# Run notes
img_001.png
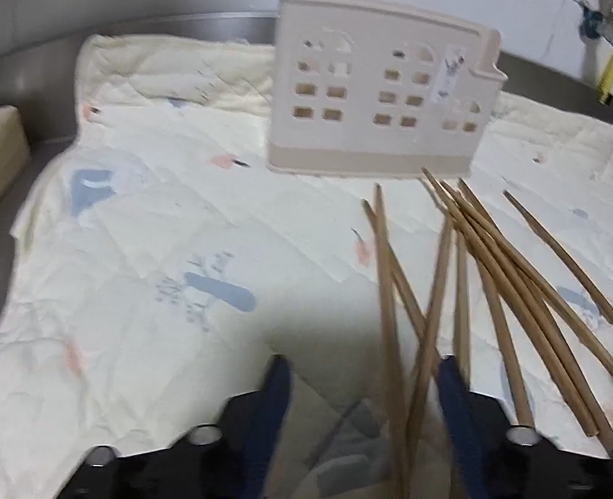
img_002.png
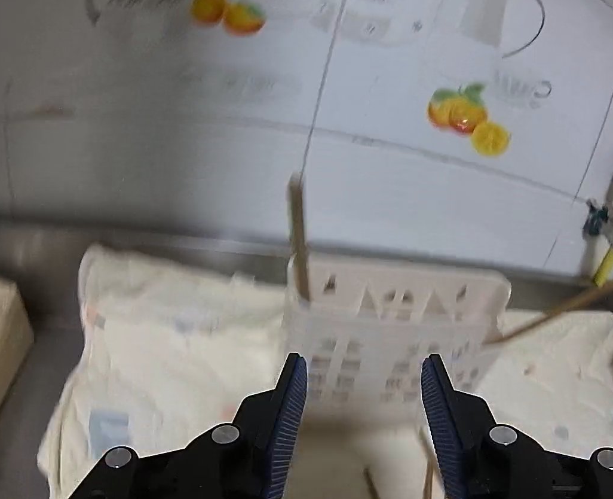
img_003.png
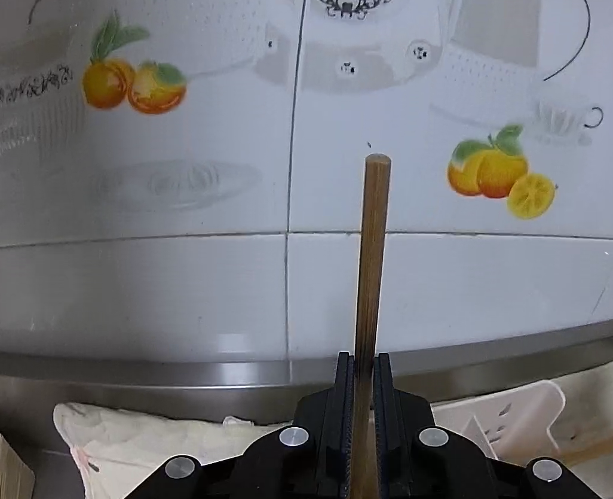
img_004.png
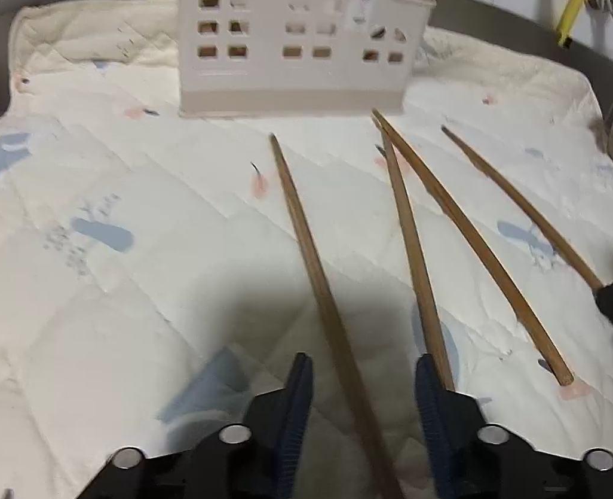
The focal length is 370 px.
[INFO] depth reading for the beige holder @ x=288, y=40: 23.4cm
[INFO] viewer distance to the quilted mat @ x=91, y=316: 14.5cm
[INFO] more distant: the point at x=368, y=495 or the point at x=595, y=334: The point at x=595, y=334
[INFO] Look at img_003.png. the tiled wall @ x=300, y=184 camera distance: 21.8cm
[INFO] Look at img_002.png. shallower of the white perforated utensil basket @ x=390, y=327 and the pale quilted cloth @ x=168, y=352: The white perforated utensil basket
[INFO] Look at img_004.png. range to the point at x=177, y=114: 26.6cm
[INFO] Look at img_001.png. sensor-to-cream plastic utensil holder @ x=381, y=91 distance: 25.4cm
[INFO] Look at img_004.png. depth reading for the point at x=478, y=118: 32.8cm
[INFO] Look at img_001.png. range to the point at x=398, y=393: 16.8cm
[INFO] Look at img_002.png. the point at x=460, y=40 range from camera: 27.8cm
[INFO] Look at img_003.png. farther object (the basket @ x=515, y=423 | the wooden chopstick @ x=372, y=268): The basket
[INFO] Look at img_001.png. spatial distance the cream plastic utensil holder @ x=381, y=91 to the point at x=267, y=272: 15.6cm
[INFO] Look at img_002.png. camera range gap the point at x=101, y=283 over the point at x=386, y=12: 4.8cm
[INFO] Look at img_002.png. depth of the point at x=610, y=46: 26.7cm
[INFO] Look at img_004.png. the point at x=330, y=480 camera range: 10.9cm
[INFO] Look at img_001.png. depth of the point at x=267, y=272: 22.0cm
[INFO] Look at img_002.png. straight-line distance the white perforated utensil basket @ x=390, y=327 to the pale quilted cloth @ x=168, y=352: 22.0cm
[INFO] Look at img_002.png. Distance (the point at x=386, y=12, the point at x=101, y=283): 35.5cm
